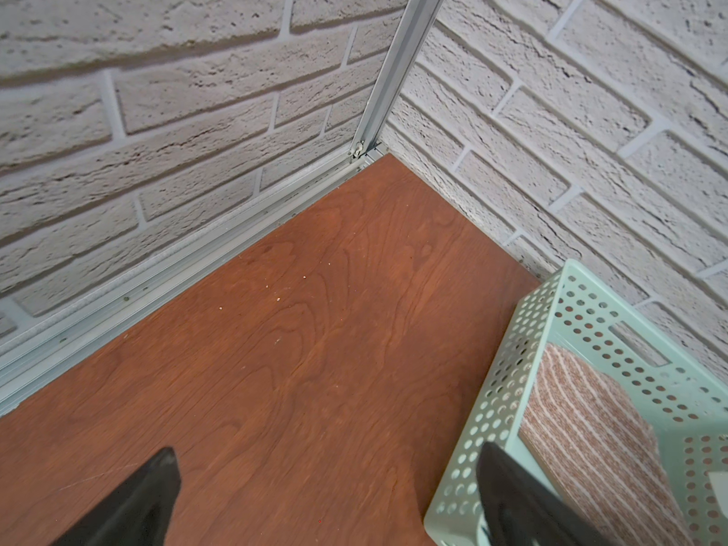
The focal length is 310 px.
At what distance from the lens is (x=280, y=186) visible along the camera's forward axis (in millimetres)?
438

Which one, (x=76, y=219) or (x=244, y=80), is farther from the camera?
(x=244, y=80)

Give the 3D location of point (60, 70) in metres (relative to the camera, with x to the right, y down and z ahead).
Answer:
(-0.166, -0.104, 0.151)

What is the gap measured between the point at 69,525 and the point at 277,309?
20.3 cm

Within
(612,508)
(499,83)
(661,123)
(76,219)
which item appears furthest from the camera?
(499,83)

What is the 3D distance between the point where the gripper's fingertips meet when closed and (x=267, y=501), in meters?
0.18

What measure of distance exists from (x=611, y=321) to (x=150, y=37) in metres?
0.52

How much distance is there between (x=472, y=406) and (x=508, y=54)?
0.40m

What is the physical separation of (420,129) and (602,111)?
22.8 cm

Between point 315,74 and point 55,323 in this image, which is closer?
point 55,323

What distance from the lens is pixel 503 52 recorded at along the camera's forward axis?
41.4 centimetres

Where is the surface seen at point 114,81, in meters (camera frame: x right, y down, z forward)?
(-0.156, -0.112, 0.177)

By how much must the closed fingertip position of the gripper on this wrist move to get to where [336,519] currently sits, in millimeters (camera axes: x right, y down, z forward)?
(-12, 130, 143)

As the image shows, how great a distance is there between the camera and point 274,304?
30.6cm

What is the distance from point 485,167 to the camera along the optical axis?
495 millimetres

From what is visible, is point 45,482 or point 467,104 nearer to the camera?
point 45,482

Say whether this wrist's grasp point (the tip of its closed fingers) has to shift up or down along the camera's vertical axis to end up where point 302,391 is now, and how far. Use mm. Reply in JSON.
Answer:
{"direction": "down", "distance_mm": 50}

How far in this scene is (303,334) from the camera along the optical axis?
302mm

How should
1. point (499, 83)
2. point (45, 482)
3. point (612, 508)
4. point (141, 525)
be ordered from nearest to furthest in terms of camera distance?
point (141, 525) → point (45, 482) → point (612, 508) → point (499, 83)

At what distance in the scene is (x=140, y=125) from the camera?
0.21m

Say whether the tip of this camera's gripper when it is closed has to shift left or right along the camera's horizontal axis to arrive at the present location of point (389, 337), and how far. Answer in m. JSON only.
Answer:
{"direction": "right", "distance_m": 0.037}

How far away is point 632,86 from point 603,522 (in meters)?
0.43

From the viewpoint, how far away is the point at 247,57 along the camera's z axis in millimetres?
250

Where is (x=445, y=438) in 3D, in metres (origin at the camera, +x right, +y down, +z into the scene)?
(0.077, 0.152, 0.307)

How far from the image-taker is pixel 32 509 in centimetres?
17.0

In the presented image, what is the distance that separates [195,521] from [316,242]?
0.27 meters

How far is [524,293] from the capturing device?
18.17 inches
